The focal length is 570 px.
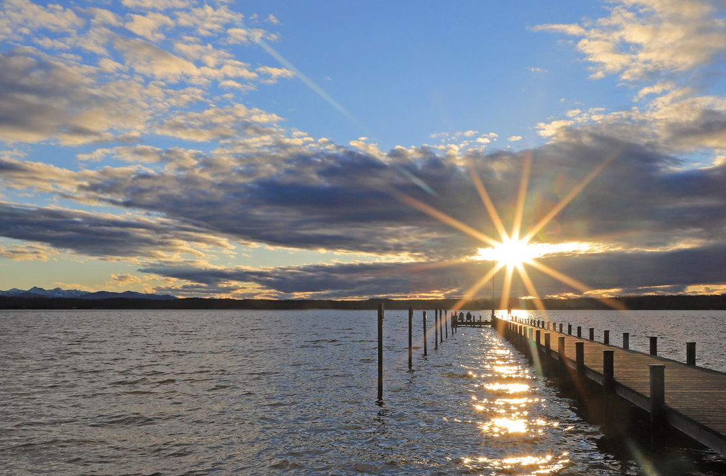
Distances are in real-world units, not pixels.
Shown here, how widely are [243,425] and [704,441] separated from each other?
446 inches

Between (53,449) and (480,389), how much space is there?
14.2 metres

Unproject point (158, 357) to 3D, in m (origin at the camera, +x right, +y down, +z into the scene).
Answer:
(-13.83, 8.34, 40.81)

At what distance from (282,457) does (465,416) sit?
6124 mm

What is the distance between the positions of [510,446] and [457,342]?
4252 cm

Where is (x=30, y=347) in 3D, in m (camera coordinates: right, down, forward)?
(-27.56, 9.51, 51.45)

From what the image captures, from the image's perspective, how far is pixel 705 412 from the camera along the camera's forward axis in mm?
8952

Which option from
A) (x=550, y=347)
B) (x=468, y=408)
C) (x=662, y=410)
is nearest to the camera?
(x=662, y=410)

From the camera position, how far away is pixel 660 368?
32.6 ft

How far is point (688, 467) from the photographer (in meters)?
10.3

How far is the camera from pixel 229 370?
99.7 feet

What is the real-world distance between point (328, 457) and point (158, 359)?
1173 inches

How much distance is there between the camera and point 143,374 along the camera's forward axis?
29.6 metres

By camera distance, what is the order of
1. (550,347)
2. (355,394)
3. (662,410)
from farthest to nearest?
(550,347)
(355,394)
(662,410)

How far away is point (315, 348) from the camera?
156 ft

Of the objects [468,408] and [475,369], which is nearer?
[468,408]

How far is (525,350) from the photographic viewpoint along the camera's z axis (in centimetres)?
3689

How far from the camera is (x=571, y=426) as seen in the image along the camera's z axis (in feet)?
48.0

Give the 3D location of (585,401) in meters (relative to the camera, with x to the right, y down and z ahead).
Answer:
(7.06, 5.21, 17.11)

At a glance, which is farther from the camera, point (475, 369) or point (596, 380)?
point (475, 369)

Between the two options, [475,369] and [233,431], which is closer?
[233,431]

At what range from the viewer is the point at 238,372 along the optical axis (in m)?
29.6

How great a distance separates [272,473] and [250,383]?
47.3 ft
